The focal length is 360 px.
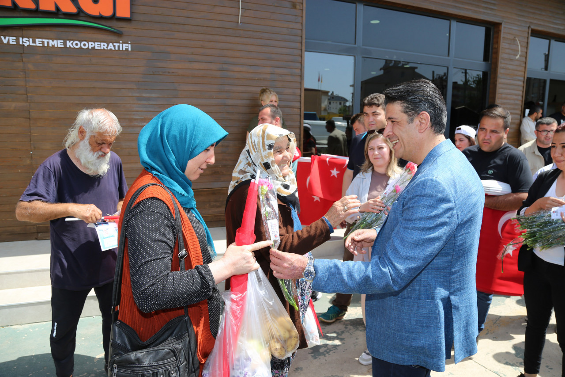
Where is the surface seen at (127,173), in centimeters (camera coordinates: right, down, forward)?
(-229, -22, 528)

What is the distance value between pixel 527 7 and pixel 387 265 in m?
9.40

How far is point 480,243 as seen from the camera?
144 inches

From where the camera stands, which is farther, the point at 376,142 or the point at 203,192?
the point at 203,192

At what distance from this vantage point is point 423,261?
1434 mm

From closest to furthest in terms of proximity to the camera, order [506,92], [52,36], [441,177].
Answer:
[441,177] → [52,36] → [506,92]

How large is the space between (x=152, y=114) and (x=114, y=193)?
280cm

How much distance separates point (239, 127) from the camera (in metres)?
5.82

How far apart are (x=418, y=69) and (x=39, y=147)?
702 cm

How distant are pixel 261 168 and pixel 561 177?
2.28 m

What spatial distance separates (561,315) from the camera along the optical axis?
254 cm

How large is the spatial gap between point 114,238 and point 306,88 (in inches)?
191

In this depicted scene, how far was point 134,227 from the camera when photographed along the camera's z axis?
1.34 meters

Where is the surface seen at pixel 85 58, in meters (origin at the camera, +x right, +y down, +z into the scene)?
(-2.67, -1.77, 4.84)

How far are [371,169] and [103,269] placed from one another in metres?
2.45

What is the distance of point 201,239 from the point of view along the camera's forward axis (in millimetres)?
1594

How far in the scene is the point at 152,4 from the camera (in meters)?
5.09

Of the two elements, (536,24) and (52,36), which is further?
(536,24)

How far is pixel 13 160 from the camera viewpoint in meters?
4.67

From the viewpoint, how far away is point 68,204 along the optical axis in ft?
7.90

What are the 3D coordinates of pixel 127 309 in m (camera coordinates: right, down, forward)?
(-0.63, 0.49, 1.45)

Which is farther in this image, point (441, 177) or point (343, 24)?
point (343, 24)

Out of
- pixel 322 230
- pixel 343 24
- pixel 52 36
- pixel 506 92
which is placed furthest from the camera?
pixel 506 92
